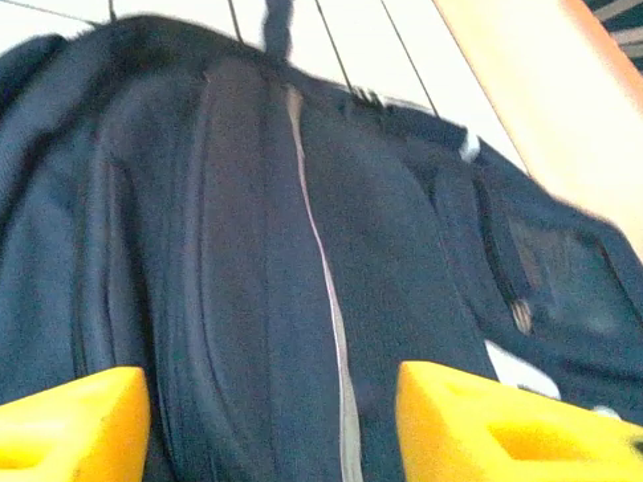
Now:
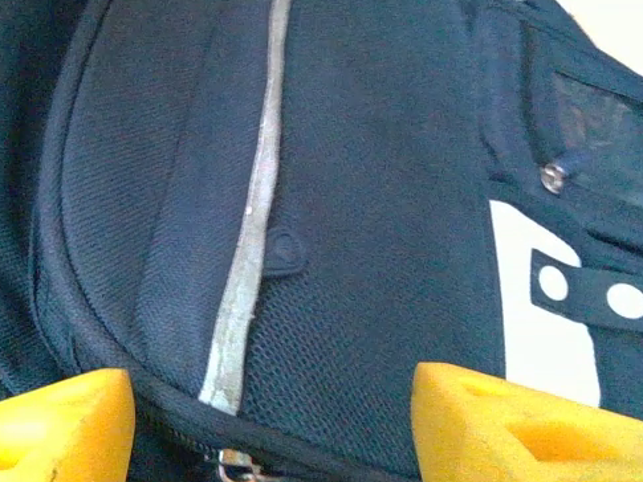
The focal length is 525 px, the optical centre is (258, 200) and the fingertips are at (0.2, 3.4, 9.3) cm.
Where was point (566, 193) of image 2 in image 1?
[536, 329]
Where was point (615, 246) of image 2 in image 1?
[588, 372]
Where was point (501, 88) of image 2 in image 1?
[465, 243]
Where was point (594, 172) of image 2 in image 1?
[558, 306]
